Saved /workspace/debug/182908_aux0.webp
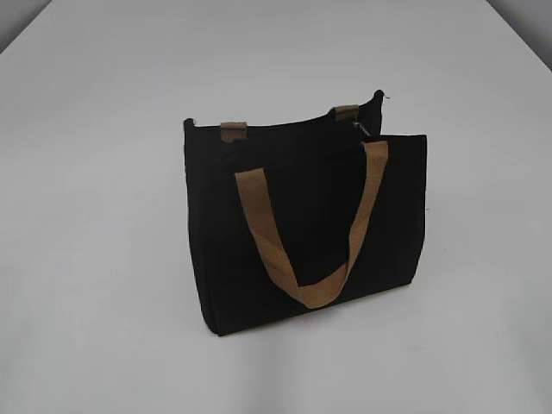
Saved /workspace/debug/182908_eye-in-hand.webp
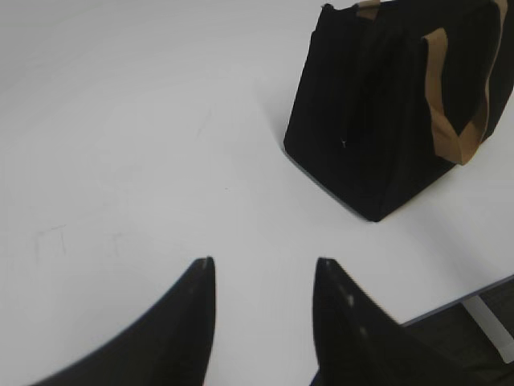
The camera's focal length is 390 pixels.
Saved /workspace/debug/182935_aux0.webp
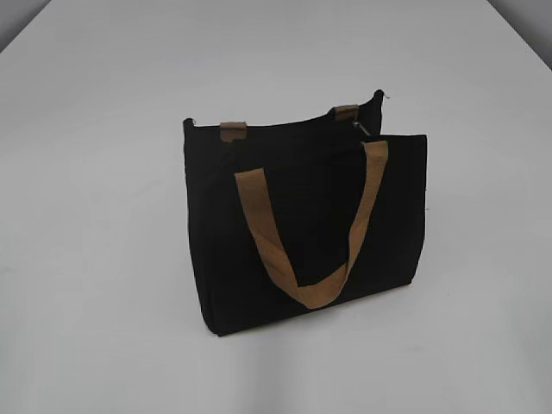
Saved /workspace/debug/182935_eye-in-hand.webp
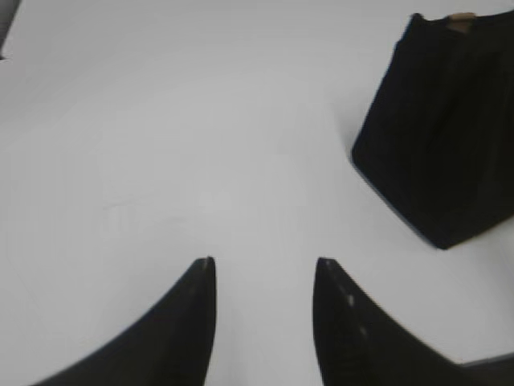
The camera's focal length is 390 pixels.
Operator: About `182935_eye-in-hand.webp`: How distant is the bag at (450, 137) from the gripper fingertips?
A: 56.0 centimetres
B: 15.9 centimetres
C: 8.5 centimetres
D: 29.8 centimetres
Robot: D
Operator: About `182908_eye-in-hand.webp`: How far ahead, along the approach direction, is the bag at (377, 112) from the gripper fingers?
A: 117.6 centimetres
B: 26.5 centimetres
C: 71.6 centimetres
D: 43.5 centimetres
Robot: B
